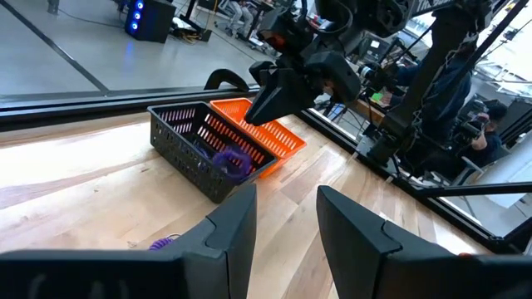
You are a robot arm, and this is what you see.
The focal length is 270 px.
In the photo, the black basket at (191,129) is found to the left of the gripper.
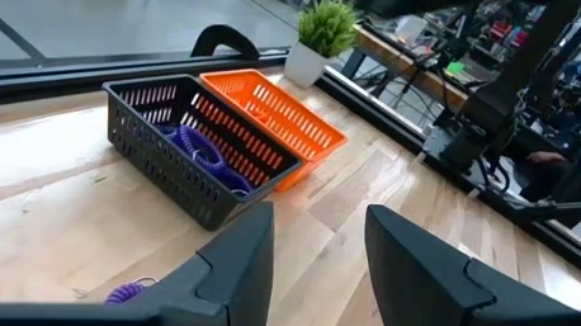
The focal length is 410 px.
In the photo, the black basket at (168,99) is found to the left of the gripper.
